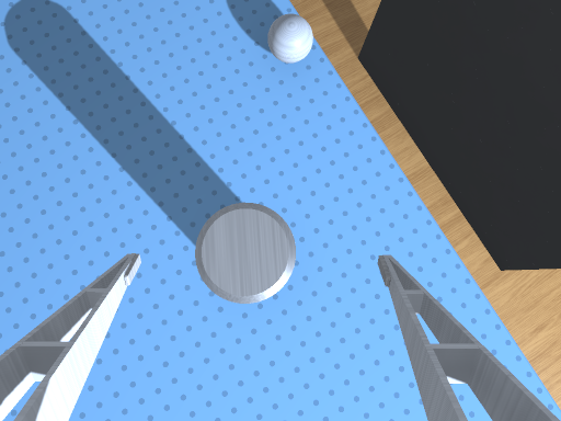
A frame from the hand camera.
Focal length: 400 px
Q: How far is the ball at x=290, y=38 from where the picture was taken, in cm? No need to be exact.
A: 33 centimeters
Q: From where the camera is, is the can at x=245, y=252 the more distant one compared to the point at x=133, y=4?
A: No
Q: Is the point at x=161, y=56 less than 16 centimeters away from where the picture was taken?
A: No
